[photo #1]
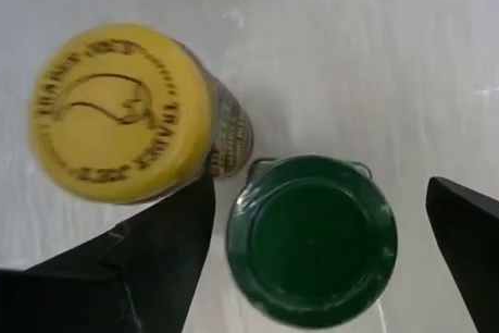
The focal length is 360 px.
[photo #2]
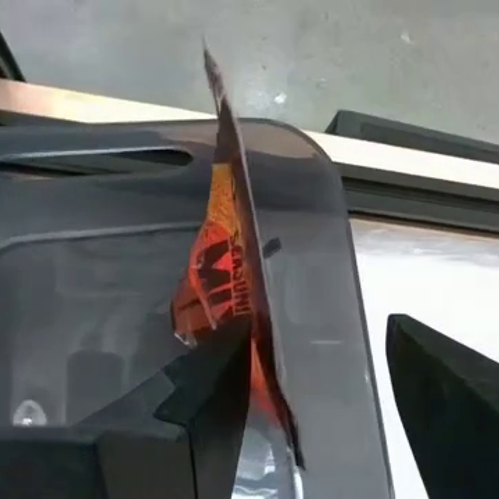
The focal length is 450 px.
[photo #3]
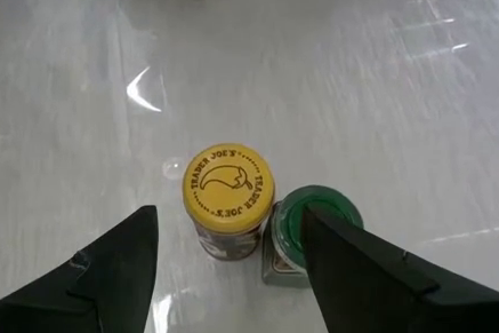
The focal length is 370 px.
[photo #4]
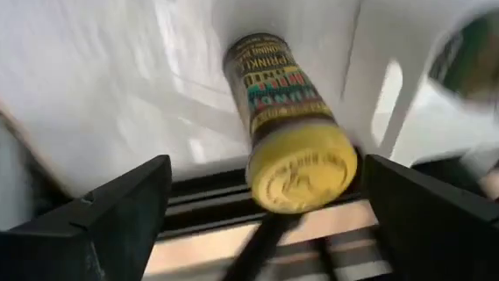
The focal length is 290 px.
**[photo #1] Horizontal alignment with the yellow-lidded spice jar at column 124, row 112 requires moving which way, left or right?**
left

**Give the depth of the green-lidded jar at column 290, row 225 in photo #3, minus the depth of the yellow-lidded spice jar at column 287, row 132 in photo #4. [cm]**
7 centimeters

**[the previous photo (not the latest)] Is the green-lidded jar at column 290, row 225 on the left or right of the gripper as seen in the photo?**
right

